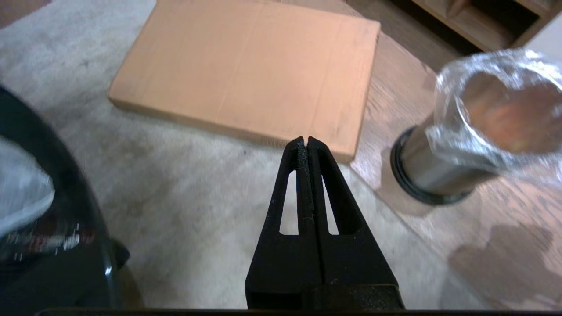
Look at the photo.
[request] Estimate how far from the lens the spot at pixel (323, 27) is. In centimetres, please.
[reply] About 87.8 centimetres.
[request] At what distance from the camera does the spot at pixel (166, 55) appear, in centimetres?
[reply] About 84.5 centimetres.
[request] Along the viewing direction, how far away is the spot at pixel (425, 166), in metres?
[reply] About 0.672 metres.
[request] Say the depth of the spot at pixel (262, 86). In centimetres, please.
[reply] About 80.5 centimetres.
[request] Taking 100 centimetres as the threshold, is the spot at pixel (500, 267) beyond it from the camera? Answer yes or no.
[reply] No.
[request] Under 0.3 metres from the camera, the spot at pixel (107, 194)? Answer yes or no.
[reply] No.
